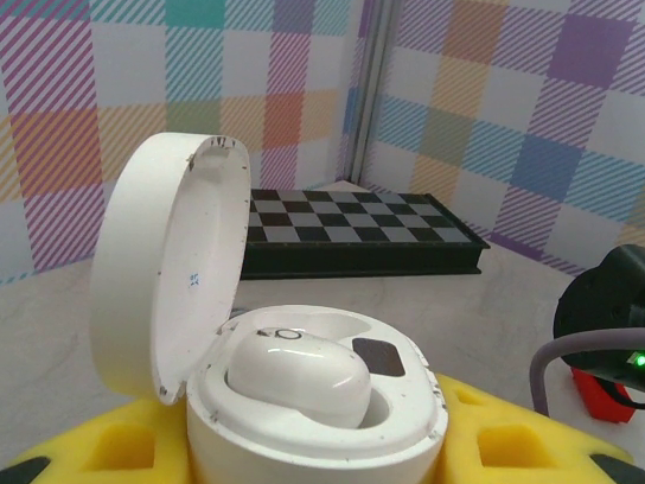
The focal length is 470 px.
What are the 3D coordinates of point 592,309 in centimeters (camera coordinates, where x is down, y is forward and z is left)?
(3.5, 24.8, -14.3)

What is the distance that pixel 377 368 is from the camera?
2.96 inches

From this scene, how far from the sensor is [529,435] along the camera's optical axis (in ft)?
0.219

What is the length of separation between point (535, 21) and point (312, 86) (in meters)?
0.352

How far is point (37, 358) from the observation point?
0.391 m

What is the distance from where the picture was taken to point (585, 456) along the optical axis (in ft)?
0.201

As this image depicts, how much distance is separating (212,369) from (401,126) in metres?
0.855

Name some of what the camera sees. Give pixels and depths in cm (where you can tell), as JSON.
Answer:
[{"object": "charging case", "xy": [314, 433], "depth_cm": 5.5}, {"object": "lid", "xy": [167, 280]}]

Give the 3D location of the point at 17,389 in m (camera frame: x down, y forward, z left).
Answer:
(0.116, 0.361, 0.241)

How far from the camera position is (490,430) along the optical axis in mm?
67

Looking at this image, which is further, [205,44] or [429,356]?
[205,44]

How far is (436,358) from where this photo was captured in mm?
471

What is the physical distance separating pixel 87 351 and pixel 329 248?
280 millimetres

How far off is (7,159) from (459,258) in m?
0.536

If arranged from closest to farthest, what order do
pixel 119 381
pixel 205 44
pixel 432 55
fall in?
pixel 119 381 → pixel 205 44 → pixel 432 55

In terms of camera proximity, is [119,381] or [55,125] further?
[55,125]

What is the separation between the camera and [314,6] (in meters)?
0.702

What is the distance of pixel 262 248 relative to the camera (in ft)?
1.759
